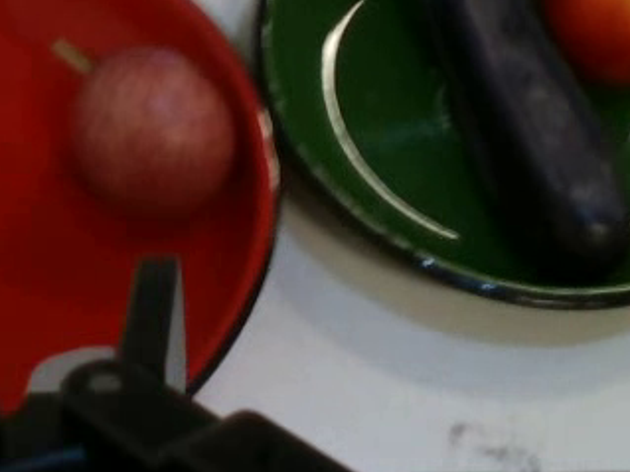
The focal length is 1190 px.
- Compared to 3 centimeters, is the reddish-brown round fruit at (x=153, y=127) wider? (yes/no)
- Yes.
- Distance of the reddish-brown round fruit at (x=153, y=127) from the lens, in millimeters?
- 438 millimeters.
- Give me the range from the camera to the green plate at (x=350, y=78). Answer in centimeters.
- 52.2 centimeters.
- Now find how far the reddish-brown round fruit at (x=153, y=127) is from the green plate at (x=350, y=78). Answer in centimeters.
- 11.9 centimeters.
